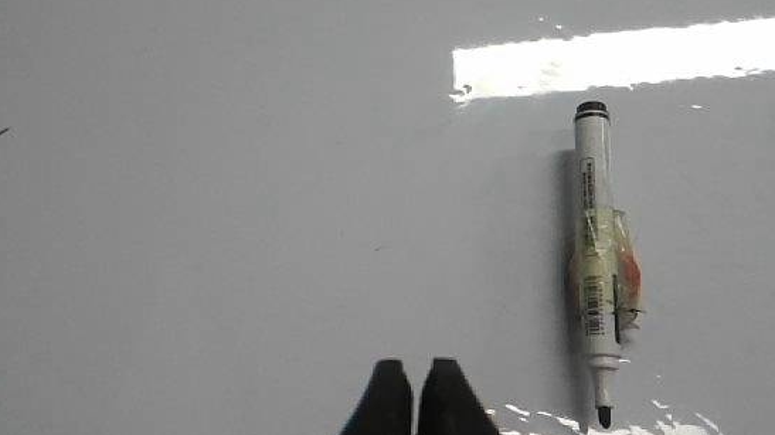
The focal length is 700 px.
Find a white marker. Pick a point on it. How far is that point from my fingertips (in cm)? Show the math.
Where the fingertips would meet: at (413, 409), depth ≈ 11.6 cm
White marker: at (595, 238), depth ≈ 28.5 cm
Forward = object depth − fingertip depth = 28.5 − 11.6 = 16.9 cm
Right of the fingertips ≈ 7.4 cm
Down from the fingertips ≈ -2.2 cm
Distance = √(forward² + right² + down²) = √(16.9² + 7.4² + (-2.2)²) = 18.6 cm
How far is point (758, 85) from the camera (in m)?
0.337
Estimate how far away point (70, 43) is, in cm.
34.5
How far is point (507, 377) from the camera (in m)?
0.293
